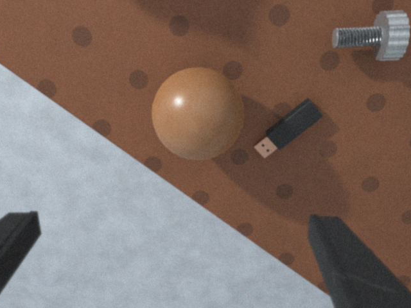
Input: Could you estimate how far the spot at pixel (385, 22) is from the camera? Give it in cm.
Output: 23.7 cm from the camera.
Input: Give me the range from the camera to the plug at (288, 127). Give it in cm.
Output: It's about 27.7 cm away.
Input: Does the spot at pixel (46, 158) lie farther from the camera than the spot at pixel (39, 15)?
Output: yes
